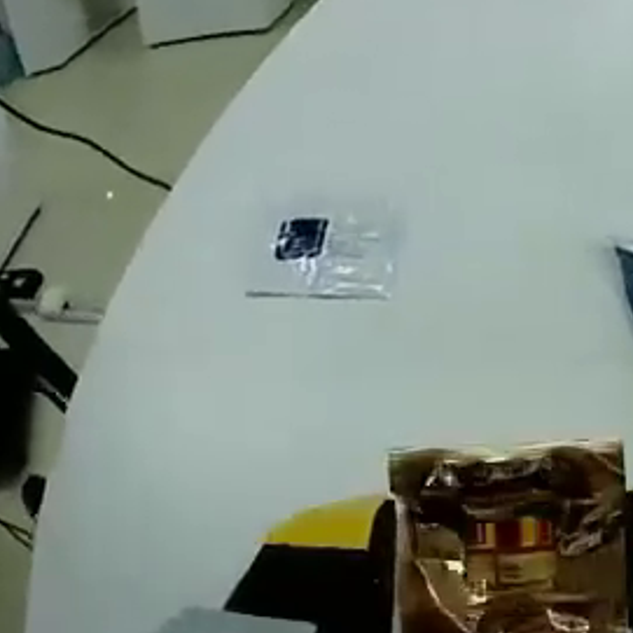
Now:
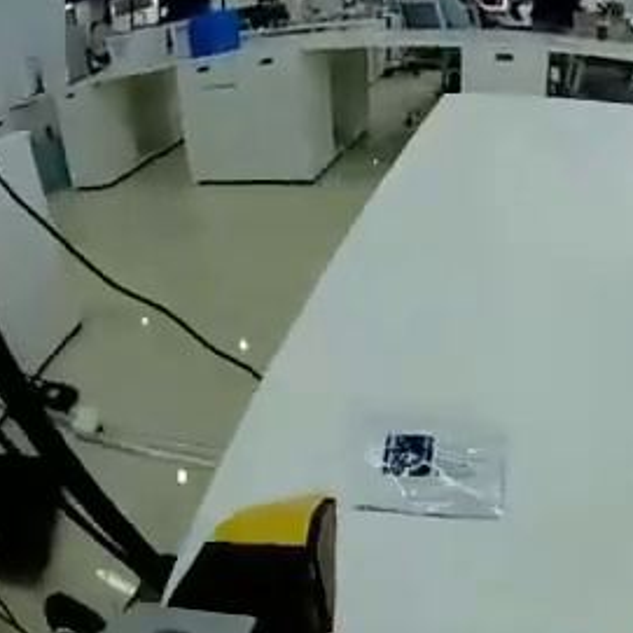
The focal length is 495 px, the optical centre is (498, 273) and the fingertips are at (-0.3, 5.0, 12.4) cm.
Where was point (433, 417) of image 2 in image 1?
[331, 200]
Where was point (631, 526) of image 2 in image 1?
[532, 311]
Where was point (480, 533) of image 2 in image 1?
[367, 313]
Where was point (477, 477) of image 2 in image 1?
[368, 258]
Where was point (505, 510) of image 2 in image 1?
[395, 290]
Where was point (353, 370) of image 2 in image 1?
[260, 165]
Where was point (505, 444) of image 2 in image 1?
[400, 224]
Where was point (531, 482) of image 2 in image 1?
[426, 262]
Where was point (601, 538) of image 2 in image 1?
[496, 322]
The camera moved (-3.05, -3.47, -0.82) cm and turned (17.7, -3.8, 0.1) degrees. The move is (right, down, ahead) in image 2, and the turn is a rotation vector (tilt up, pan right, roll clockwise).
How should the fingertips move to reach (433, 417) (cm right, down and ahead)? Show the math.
In image 1: (331, 200)
Lens distortion: too large to triangulate
Depth ≈ 23.5 cm
Right of the camera ≈ -3.2 cm
Down from the camera ≈ 7.1 cm
Offset = (right, down, depth) - fingertips = (-3.2, 7.1, 23.5) - (-0.3, 5.0, 12.4) = (-2.9, 2.1, 11.1) cm
Would closing now pinch that exact spot? no
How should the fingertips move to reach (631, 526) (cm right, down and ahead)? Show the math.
In image 1: (532, 311)
Lens distortion: too large to triangulate
Depth ≈ 18.4 cm
Right of the camera ≈ 5.6 cm
Down from the camera ≈ 10.7 cm
Offset = (right, down, depth) - fingertips = (5.6, 10.7, 18.4) - (-0.3, 5.0, 12.4) = (5.9, 5.7, 6.0) cm
Would closing now pinch that exact spot? no
